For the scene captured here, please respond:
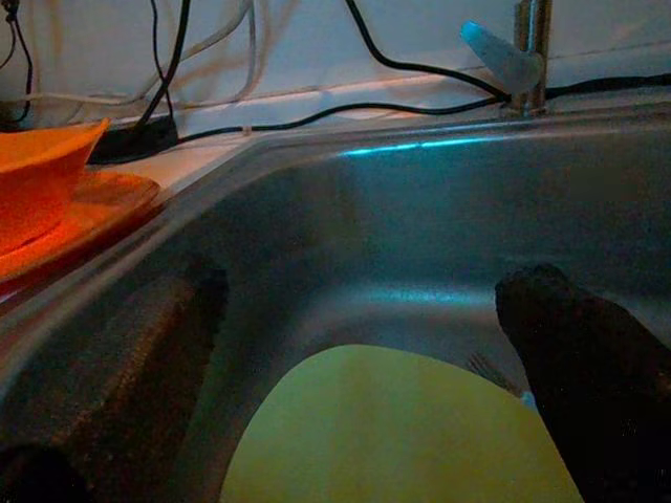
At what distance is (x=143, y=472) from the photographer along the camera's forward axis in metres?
0.063

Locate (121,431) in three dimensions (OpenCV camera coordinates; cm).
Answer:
(-2.9, 2.6, 5.9)

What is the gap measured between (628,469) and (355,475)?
0.232m

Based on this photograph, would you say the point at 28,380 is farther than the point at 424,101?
No

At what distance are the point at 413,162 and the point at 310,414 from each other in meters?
0.223

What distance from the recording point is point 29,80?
1.852 feet

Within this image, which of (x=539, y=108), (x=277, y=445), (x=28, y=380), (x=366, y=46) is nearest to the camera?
(x=28, y=380)

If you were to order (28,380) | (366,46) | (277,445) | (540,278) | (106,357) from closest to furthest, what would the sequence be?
(106,357) → (540,278) → (28,380) → (277,445) → (366,46)

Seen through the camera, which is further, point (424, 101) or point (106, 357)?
point (424, 101)

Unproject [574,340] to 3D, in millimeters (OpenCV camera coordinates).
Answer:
(43, 17, 73)

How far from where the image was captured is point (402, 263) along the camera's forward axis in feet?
1.332

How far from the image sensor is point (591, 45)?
1.183 feet

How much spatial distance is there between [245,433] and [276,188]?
0.645 ft

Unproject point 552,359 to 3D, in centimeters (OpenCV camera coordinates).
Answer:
(4.2, 2.2, 8.0)

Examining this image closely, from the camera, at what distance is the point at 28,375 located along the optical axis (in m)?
0.174

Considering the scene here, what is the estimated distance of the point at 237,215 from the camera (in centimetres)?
33.5

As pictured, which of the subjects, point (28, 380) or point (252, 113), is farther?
point (252, 113)

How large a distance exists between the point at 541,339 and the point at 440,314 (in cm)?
31.3

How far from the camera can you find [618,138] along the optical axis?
0.308m

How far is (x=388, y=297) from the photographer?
1.336 ft

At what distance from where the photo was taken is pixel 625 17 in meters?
0.348

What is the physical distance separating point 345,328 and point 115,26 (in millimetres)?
425

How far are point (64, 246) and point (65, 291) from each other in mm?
44
